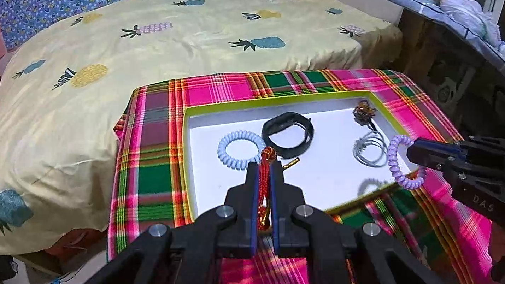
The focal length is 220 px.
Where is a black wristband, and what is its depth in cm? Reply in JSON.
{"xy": [276, 124], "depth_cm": 26.5}
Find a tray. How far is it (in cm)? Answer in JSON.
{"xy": [332, 178], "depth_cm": 22.9}
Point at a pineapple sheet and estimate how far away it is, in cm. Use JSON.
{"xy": [84, 93], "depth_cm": 37.8}
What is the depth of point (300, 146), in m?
0.24
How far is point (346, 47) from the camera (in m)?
0.72
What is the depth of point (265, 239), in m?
0.17
